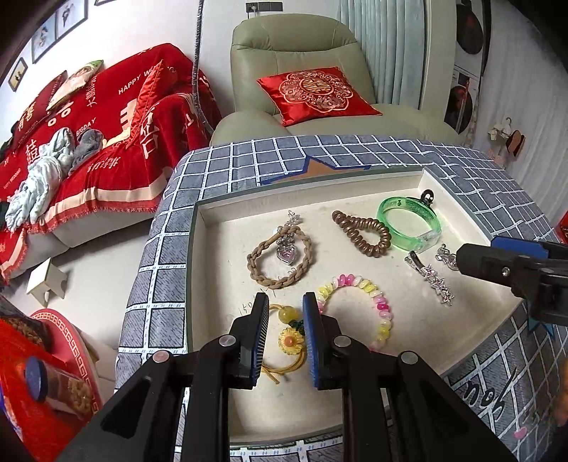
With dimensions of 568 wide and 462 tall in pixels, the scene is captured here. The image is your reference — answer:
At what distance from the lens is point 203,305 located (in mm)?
159

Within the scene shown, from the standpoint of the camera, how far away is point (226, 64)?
1048 millimetres

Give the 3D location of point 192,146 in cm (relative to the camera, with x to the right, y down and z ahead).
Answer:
(-33.4, -34.2, 67.2)

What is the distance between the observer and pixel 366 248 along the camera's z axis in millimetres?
186

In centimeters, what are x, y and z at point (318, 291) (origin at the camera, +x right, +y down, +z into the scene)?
(2.6, 3.9, 17.2)

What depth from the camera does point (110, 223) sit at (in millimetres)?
794

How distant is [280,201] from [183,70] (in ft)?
4.338

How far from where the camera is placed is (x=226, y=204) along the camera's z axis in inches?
8.61

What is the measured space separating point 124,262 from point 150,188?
515 millimetres

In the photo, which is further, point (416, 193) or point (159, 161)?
point (159, 161)

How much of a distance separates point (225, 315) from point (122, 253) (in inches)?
45.35

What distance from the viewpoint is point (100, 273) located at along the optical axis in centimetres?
86.7

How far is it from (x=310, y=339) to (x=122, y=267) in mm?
1178

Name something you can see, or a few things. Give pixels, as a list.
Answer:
- clear green bangle (409,223)
- yellow sunflower hair tie (289,341)
- pastel bead bracelet (369,309)
- brown spiral hair tie (361,233)
- braided tan cord ring (280,259)

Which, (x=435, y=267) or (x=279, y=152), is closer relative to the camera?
(x=435, y=267)

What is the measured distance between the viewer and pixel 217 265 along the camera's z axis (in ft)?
0.639

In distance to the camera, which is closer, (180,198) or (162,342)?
(162,342)

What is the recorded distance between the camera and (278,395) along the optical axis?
122 mm
